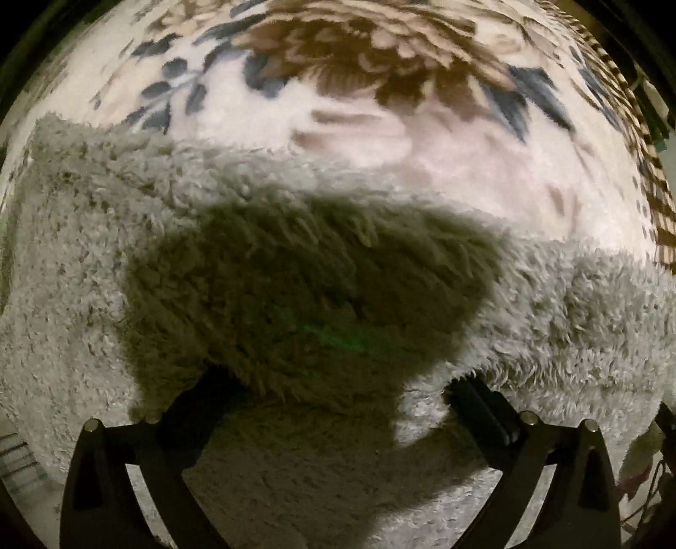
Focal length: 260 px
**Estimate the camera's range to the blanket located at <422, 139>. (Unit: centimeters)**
About 8.1 centimeters.

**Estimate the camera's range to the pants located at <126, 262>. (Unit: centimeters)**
About 7.9 centimeters.

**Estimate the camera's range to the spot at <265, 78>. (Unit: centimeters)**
About 8.5 centimeters.

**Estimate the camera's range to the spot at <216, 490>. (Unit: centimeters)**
About 8.1 centimeters.

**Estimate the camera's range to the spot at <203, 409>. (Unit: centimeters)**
About 7.0 centimeters.

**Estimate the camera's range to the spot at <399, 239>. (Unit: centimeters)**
About 7.5 centimeters.

